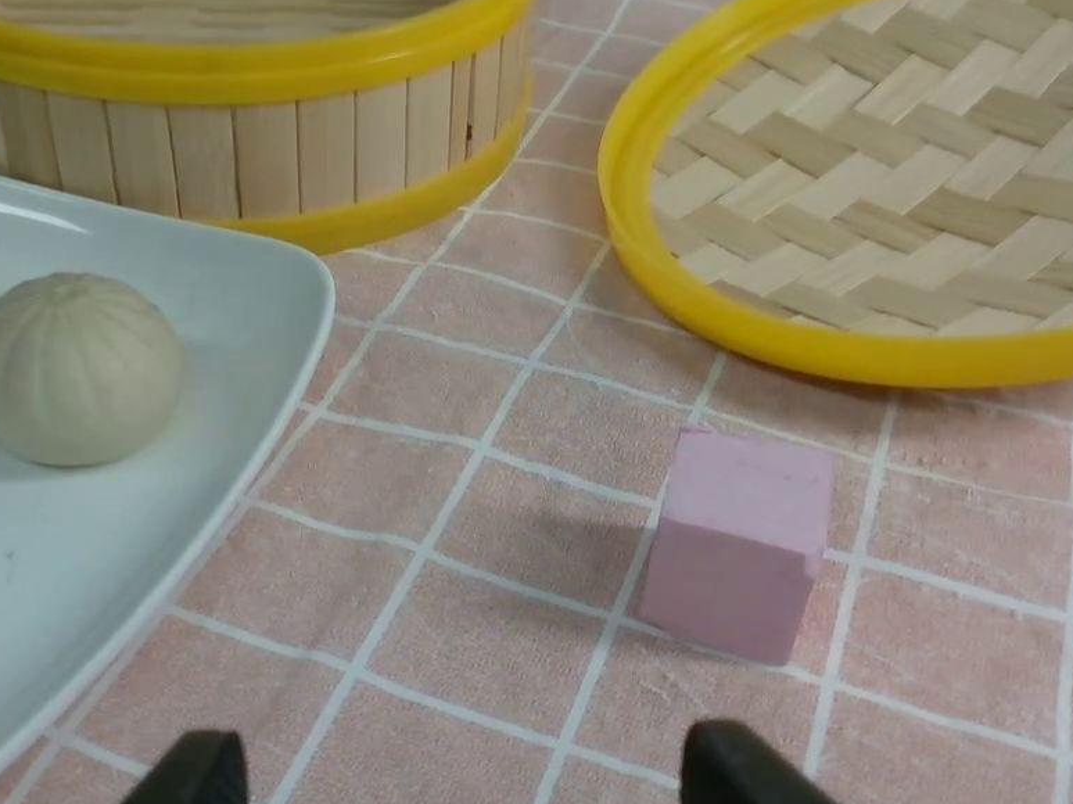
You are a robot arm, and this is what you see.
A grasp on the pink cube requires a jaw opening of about 0.034 meters.
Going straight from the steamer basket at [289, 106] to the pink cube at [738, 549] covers 0.194 meters.
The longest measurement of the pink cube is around 0.048 meters.
